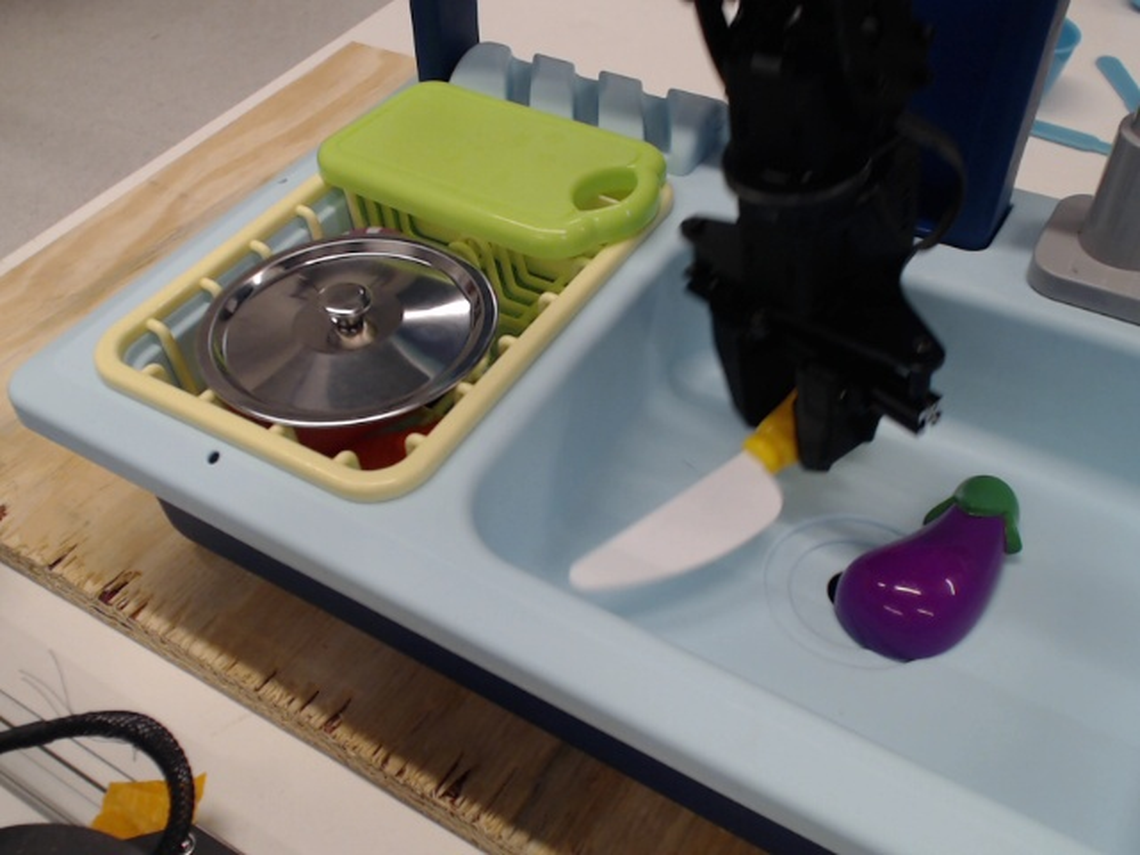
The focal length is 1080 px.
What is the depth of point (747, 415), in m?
0.376
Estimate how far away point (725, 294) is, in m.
0.352
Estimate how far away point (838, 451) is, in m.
0.358
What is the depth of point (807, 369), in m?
0.326
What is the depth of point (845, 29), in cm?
24.9
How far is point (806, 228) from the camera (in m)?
0.295
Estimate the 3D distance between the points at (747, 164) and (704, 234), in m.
0.057
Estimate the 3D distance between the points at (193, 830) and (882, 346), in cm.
22.1
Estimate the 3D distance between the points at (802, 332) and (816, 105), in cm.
8.6
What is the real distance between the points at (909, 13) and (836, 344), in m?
0.095
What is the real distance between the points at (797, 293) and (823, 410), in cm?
3.9
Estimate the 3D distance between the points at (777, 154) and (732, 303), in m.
0.070
